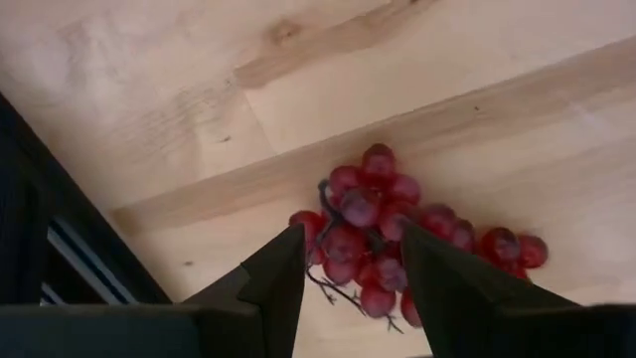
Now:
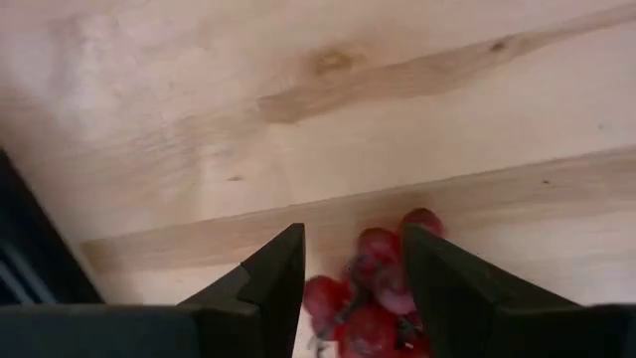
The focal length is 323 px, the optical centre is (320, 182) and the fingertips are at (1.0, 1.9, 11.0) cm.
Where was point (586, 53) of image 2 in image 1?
out of view
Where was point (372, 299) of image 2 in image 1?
[341, 219]
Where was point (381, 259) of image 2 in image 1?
[346, 187]
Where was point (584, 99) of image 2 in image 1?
[495, 34]
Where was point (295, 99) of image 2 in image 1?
[262, 67]
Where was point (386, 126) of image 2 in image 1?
[337, 79]
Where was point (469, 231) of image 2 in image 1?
[418, 159]
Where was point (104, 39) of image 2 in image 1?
[105, 37]
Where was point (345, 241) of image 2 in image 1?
[319, 179]
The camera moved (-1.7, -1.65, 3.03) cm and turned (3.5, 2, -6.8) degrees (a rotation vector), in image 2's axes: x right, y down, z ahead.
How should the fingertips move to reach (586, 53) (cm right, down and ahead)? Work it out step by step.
In image 1: out of view, so can't triangulate
Depth ≈ 10.4 cm
Right of the camera = (x - centre x) × depth / focal length = (586 - 320) × 10.4 / 323 = 8.6 cm
Down from the camera = (y - centre y) × depth / focal length = (53 - 182) × 10.4 / 323 = -4.2 cm
Offset = (right, down, depth) - fingertips = (8.6, -4.2, 10.4) - (1.0, 1.9, 11.0) = (7.6, -6.1, -0.6) cm
Is that point where the fingertips would close? no
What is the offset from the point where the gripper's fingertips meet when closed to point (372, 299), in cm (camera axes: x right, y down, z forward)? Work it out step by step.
In image 1: (341, 219)
Lens distortion: small
Without the rotation = (341, 219) rotated by (-3.5, -2, 6.8) degrees = (324, 241)
Shift in y = 241 - 299 = -58 px
Pixels from centre = 241 - 182 = 59 px
Depth = (focal length × move down - pixels from centre × move ahead) / shift = (323 × (-1.65) - 59 × 3.03) / (-58) = (-532.95 - 178.77) / (-58) = -711.72 / (-58) = 12.3 cm
Right of the camera = (x - centre x) × depth / focal length = (372 - 320) × 12.3 / 323 = 2.0 cm
Down from the camera = (y - centre y) × depth / focal length = (299 - 182) × 12.3 / 323 = 4.5 cm
Offset = (right, down, depth) - fingertips = (2.0, 4.5, 12.3) - (1.0, 1.9, 11.0) = (1.0, 2.6, 1.3) cm
Is that point where the fingertips would close? no
